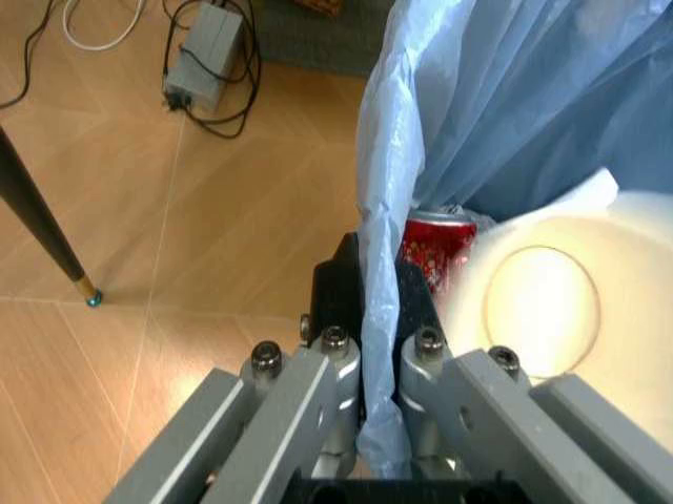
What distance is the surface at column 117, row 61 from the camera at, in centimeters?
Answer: Close to 96.5 cm.
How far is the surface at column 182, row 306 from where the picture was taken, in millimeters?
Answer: I'd say 795 mm.
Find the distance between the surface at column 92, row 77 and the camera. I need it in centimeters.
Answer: Approximately 93.9 cm.
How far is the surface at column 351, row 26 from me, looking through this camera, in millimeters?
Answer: 982 mm, roughly.
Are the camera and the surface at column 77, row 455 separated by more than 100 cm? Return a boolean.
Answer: False
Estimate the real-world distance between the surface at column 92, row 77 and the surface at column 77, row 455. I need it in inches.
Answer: Best guess: 29.0 in.
